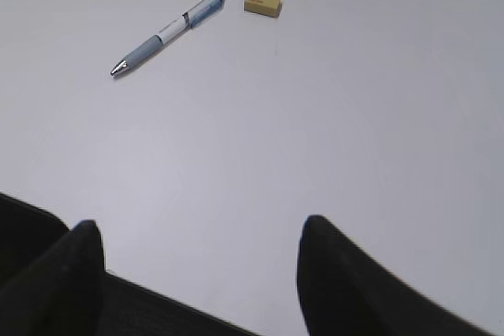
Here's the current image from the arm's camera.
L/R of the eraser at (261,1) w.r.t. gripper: right
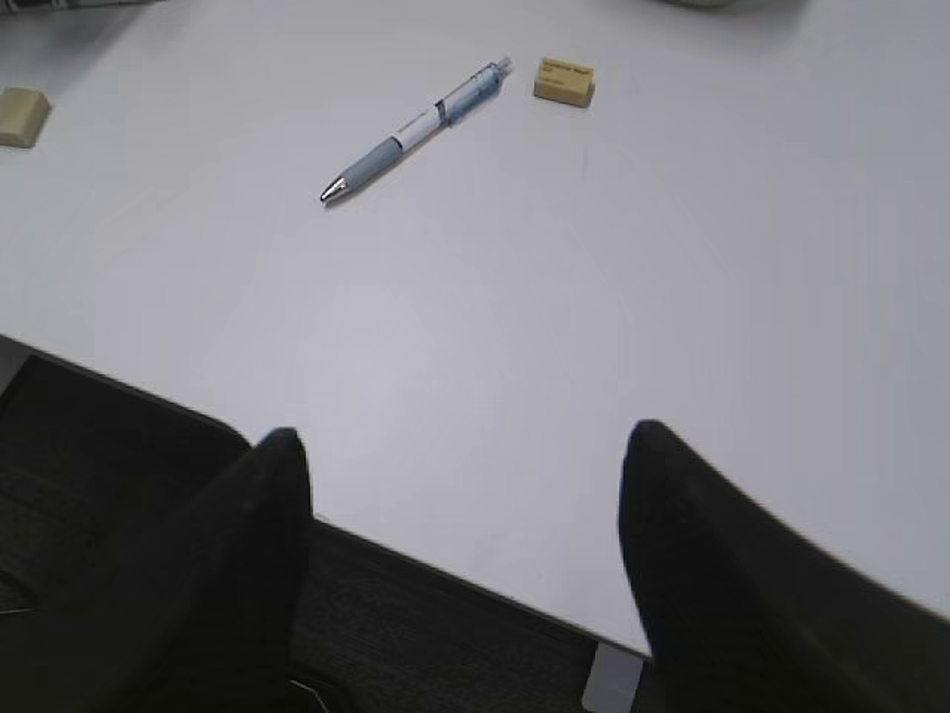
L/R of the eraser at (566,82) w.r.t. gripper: right
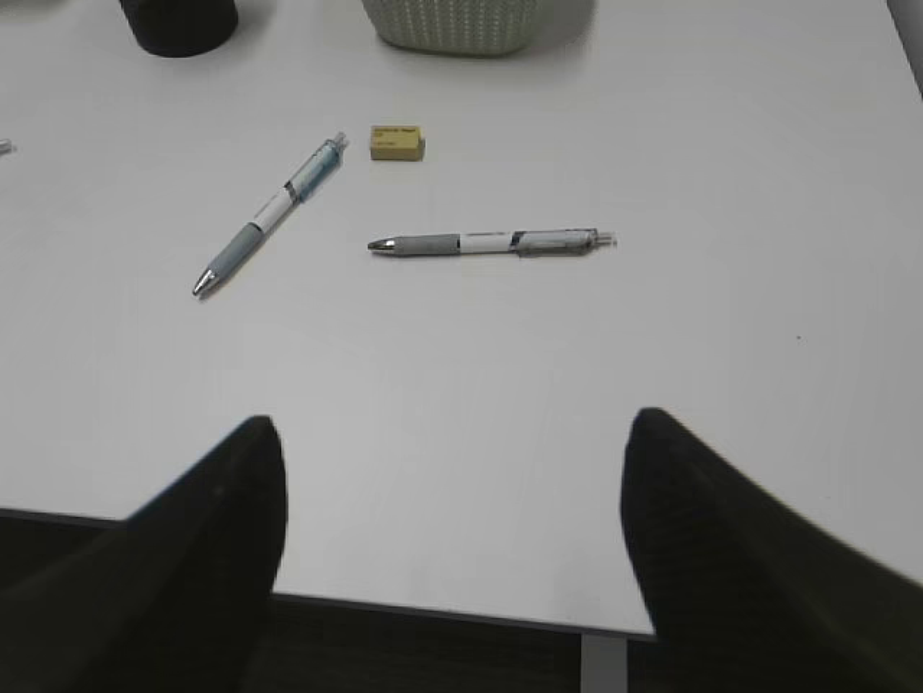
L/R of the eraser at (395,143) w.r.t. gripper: left
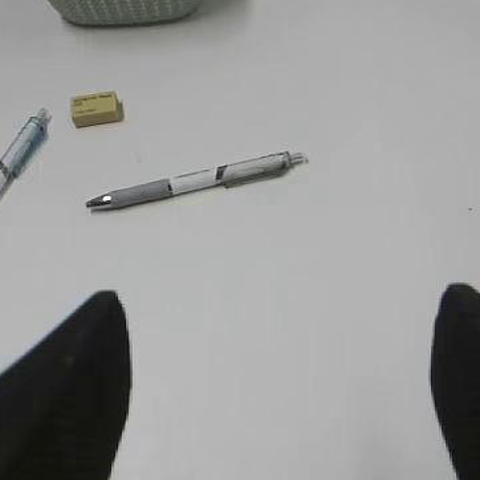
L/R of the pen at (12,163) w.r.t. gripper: left
